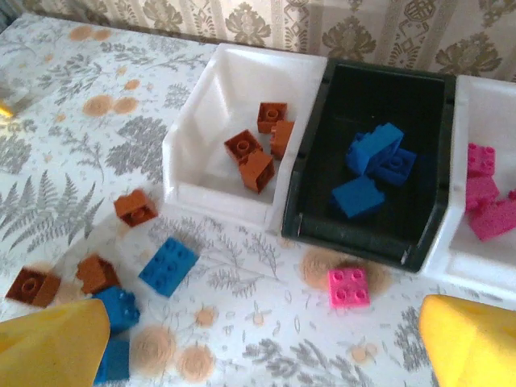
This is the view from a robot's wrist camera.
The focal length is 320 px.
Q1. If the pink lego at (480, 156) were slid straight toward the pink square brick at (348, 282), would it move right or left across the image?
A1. Left

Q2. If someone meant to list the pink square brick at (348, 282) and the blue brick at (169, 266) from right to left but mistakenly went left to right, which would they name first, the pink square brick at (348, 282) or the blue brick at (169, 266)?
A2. The blue brick

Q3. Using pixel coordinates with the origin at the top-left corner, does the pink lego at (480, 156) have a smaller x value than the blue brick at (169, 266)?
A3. No

